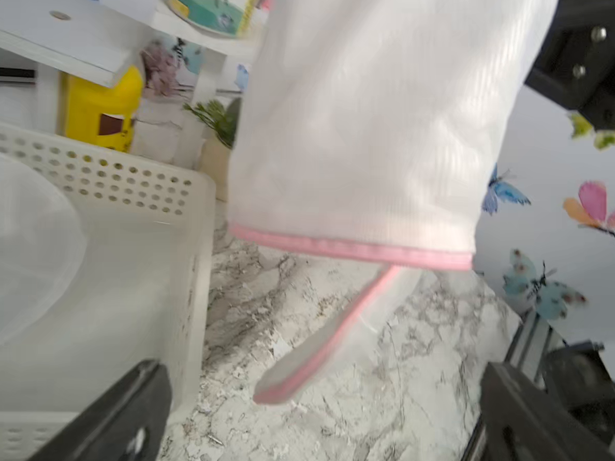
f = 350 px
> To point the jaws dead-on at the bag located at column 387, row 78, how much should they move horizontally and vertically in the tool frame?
2.4 centimetres to the right / 6.1 centimetres up
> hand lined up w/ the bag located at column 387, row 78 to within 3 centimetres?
no
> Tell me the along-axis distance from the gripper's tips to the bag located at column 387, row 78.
7.2 centimetres
